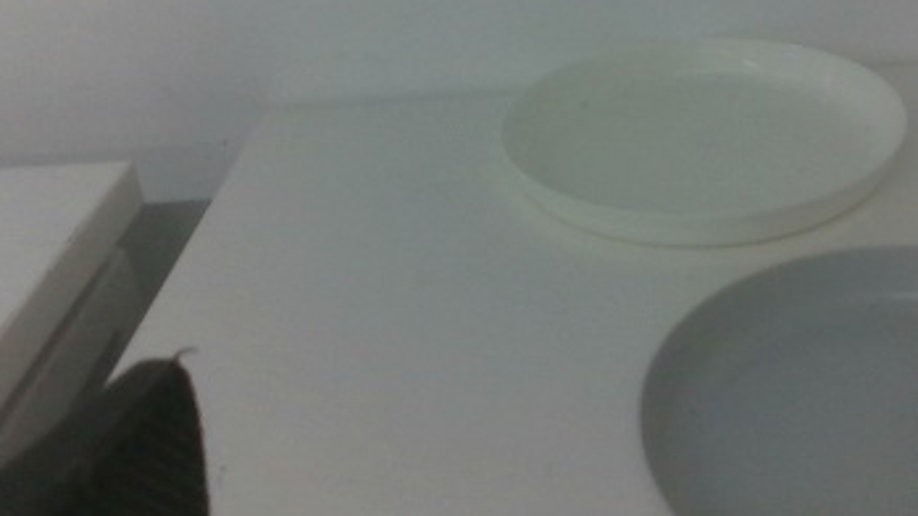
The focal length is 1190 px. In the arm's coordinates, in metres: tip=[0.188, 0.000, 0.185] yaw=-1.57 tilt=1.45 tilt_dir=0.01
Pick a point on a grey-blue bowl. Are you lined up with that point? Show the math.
Grey-blue bowl: pixel (871, 406)
Going straight down, the gripper lands: below the image
Gap right in the image: about 0.099 m
Gap up in the image: about 0.218 m
Image right, in the arm's axes = (cos(yaw), sin(yaw)) = (cos(-1.57), sin(-1.57)) = (0.001, -1.000)
Image up, in the arm's axes = (-sin(yaw), cos(yaw)) = (1.000, 0.001)
Move = gap right * image right + gap up * image up = 0.099 * (0.001, -1.000) + 0.218 * (1.000, 0.001) = (0.218, -0.099) m
New position = tip + move = (0.188, 0.000) + (0.218, -0.099) = (0.406, -0.099) m
Length of the move = sqrt(0.218^2 + (-0.099)^2) = 0.239 m
Lined up (within 0.02 m)? 0.239 >= 0.02, so no
